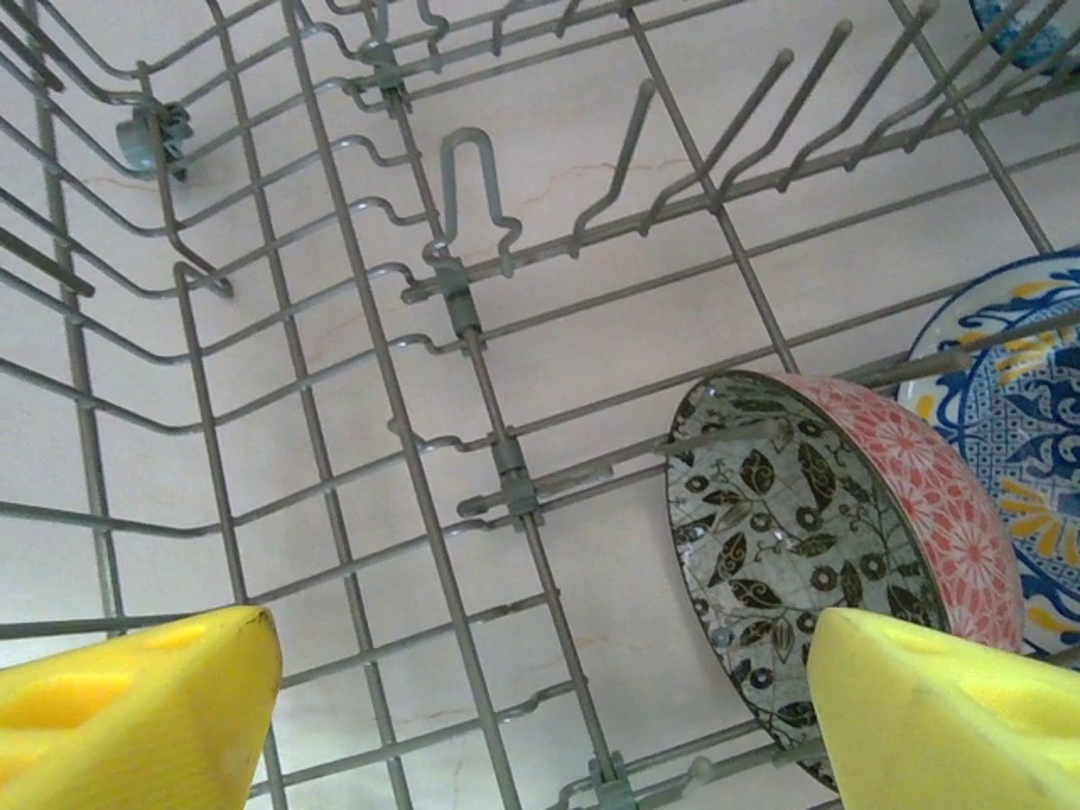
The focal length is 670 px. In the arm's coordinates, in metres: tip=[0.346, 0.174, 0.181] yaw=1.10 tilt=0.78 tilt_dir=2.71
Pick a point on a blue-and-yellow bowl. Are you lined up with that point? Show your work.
Blue-and-yellow bowl: pixel (1013, 388)
Spot straight below the gripper: (560, 629)
Error right in the image ≈ 0.157 m
Error up in the image ≈ 0.078 m
Image right, in the arm's axes = (cos(yaw), sin(yaw)) = (cos(1.10), sin(1.10)) = (0.454, 0.891)
Image up, in the arm's axes = (-sin(yaw), cos(yaw)) = (-0.891, 0.454)
Move = error right * image right + error up * image up = 0.157 * (0.454, 0.891) + 0.078 * (-0.891, 0.454) = (0.002, 0.175) m
New position = tip + move = (0.346, 0.174) + (0.002, 0.175) = (0.348, 0.349) m
Distance to move = sqrt(0.002^2 + 0.175^2) = 0.175 m
Lined up (within 0.02 m)? 0.175 >= 0.02, so no
